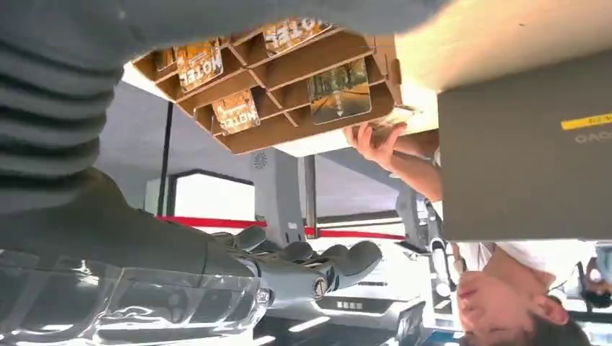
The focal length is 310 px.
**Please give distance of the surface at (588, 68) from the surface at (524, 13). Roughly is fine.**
15 cm

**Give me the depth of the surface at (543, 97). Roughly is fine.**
40 cm

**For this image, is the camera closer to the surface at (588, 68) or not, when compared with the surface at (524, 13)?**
no

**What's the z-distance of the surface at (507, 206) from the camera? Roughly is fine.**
36 cm

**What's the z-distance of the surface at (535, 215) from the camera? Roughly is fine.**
34 cm

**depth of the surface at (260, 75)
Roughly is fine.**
26 cm

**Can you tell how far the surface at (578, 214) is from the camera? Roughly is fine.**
32 cm

